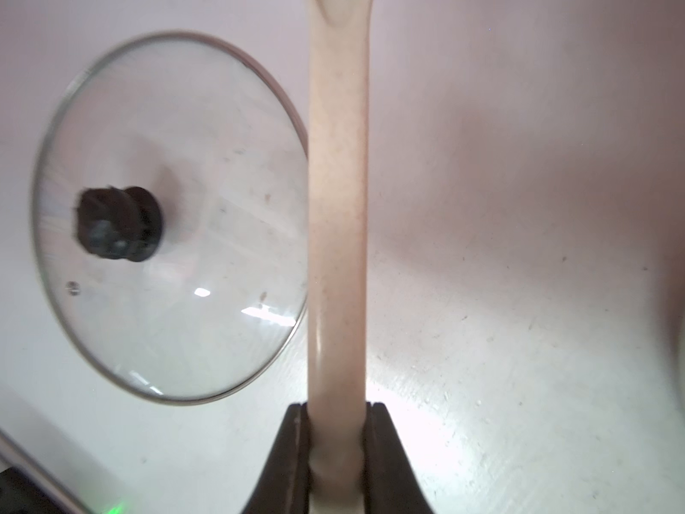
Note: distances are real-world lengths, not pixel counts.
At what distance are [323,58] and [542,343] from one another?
6.69 inches

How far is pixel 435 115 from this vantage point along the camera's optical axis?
16.5 cm

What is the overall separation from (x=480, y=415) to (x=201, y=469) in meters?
0.202

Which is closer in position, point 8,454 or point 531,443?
point 531,443

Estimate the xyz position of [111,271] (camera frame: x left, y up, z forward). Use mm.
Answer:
(181, -10, 225)

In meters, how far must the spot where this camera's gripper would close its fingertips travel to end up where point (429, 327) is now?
0.093

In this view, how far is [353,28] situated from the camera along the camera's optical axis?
0.081 metres

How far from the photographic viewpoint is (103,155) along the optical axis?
22.1 cm

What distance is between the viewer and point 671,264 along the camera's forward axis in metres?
0.143

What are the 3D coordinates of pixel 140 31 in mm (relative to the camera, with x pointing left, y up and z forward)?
(146, 153, 207)

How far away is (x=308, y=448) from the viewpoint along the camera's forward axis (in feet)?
0.240

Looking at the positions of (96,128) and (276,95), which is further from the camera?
(96,128)

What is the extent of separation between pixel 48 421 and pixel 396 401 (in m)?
0.305

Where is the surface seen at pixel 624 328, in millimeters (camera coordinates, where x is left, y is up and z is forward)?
(-147, -34, 149)

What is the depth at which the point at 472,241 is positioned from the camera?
16.4cm

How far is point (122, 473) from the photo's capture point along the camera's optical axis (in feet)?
0.771

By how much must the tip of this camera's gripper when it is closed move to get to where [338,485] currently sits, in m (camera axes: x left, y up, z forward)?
(0.002, 0.002, -0.030)

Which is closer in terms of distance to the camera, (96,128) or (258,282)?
(258,282)

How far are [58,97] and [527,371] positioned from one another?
0.383 m

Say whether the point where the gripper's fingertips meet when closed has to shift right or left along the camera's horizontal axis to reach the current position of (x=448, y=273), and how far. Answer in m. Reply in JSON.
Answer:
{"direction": "right", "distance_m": 0.061}

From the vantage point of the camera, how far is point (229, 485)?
211 mm

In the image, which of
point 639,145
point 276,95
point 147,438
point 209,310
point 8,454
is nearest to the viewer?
point 639,145

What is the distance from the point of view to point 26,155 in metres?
0.240

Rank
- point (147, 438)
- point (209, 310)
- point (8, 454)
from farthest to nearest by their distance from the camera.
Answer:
point (8, 454) → point (147, 438) → point (209, 310)

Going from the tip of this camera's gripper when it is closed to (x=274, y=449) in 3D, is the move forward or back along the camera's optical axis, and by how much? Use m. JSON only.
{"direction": "back", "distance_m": 0.027}

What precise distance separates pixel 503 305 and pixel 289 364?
13.8 centimetres

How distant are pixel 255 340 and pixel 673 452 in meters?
0.239
